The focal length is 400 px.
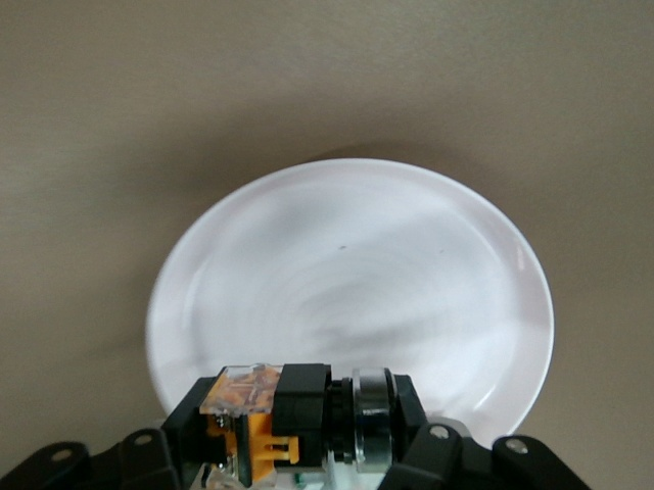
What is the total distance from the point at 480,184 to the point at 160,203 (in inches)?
5.67

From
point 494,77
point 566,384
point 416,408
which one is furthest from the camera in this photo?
point 566,384

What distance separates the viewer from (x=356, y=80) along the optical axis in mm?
161

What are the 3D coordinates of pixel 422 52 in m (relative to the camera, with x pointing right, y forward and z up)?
(0.037, 0.157, 0.078)

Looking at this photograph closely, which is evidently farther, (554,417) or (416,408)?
(554,417)

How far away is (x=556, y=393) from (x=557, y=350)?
28 mm

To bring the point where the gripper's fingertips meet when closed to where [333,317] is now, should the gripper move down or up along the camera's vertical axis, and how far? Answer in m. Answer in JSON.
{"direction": "up", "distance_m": 0.024}

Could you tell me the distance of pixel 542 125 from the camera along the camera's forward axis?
0.546 ft

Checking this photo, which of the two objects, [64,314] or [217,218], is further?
[64,314]

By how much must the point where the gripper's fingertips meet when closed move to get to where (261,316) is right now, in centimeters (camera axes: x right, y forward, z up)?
(-2.3, 3.1, 2.5)

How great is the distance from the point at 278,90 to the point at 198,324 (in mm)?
115

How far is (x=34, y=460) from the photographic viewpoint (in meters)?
0.100

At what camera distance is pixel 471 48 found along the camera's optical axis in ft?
0.513

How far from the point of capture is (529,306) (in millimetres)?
185

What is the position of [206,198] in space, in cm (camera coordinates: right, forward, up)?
(-5.5, 17.8, 2.2)

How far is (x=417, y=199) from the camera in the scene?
17.0cm

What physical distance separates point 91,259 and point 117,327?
0.037 m

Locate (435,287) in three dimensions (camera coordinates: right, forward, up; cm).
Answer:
(5.1, 19.0, -2.0)

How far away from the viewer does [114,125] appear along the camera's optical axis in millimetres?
166

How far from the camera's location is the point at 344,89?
0.530ft

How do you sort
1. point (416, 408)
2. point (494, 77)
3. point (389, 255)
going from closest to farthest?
1. point (416, 408)
2. point (494, 77)
3. point (389, 255)

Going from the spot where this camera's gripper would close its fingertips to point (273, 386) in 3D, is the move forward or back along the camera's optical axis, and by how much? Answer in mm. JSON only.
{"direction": "back", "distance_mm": 24}

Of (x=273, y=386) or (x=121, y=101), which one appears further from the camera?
(x=121, y=101)

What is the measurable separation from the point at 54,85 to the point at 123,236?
6.7cm

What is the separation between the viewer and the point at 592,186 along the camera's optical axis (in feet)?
0.576

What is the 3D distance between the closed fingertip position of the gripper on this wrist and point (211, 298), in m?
0.063

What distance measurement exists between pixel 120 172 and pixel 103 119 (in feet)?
0.073
